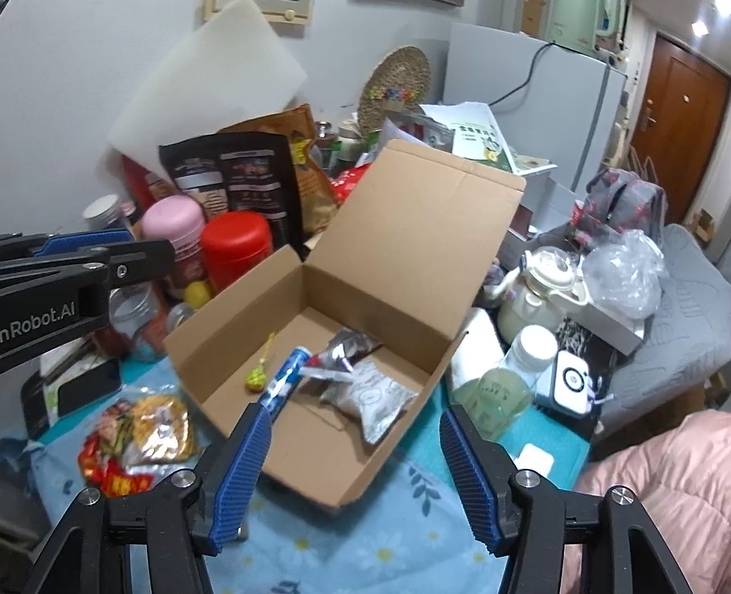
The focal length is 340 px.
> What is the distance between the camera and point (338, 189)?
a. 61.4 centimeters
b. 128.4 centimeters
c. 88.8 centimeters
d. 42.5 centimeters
a.
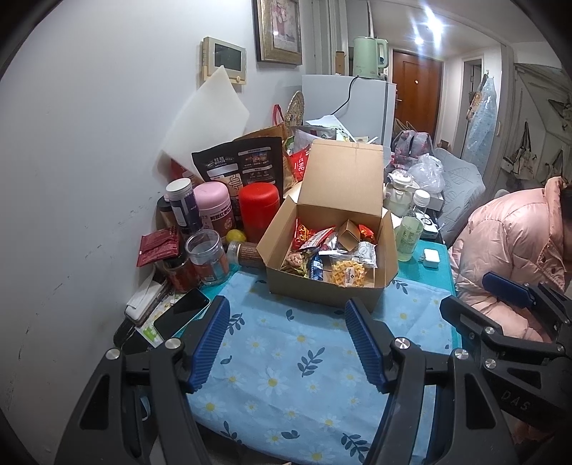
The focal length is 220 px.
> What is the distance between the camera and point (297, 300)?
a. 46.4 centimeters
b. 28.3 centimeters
a.
